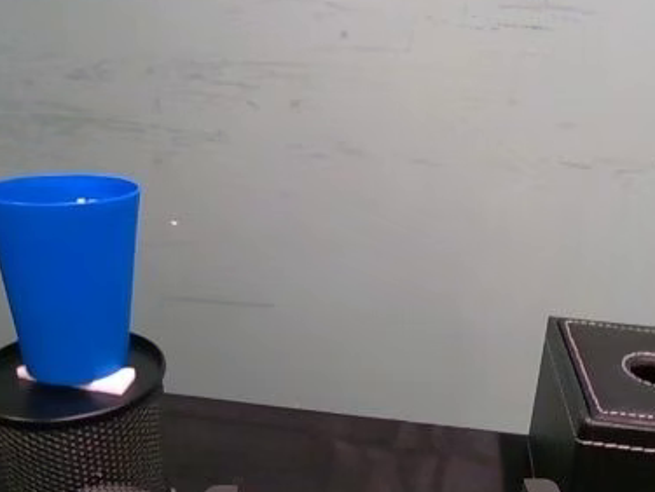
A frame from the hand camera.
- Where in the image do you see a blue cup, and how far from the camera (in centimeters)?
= x=65, y=273, 27 centimeters
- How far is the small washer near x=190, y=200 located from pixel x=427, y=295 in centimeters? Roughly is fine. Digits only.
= not in frame
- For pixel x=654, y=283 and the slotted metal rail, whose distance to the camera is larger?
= no slotted metal rail in this image
